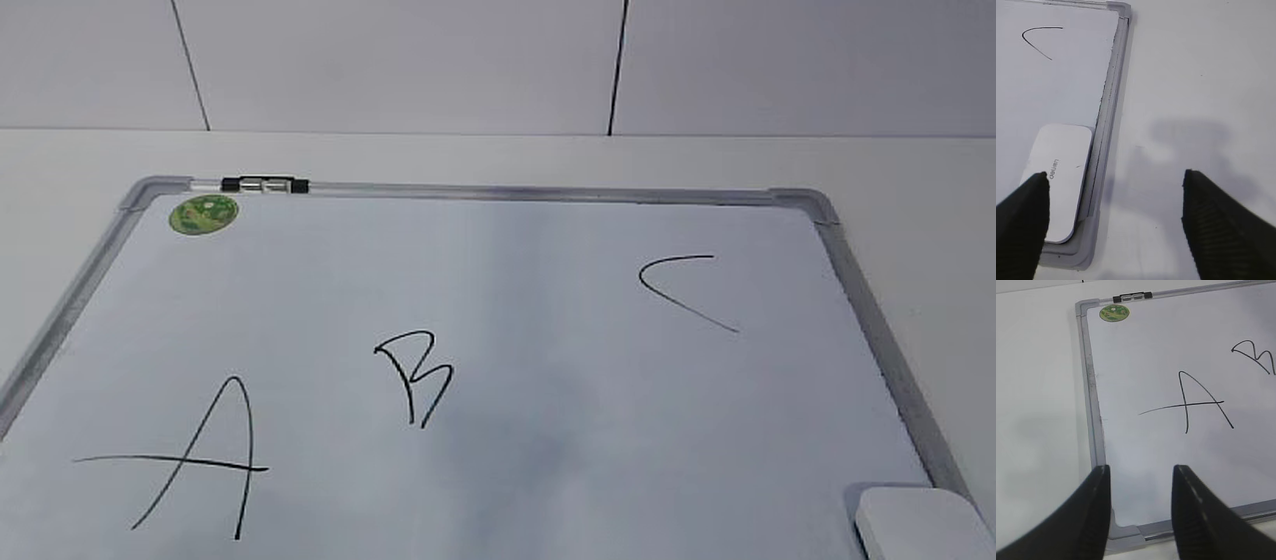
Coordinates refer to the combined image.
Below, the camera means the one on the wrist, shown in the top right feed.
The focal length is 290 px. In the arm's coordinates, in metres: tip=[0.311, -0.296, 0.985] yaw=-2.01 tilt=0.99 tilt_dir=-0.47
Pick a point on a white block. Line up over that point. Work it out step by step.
White block: at (1061, 174)
Going straight down, the gripper lands at: (1101, 260)
Gap right in the image ≈ -0.043 m
Gap up in the image ≈ 0.075 m
Image right, in the arm's axes = (cos(yaw), sin(yaw)) = (cos(-2.01), sin(-2.01)) = (-0.425, -0.905)
Image up, in the arm's axes = (-sin(yaw), cos(yaw)) = (0.905, -0.425)
Move = gap right * image right + gap up * image up = -0.043 * (-0.425, -0.905) + 0.075 * (0.905, -0.425) = (0.086, 0.007) m
Target = tip + move = (0.311, -0.296) + (0.086, 0.007) = (0.397, -0.289) m
Distance to move = sqrt(0.086^2 + 0.007^2) = 0.086 m
Lined up to begin with (within 0.02 m)? 0.086 >= 0.02, so no
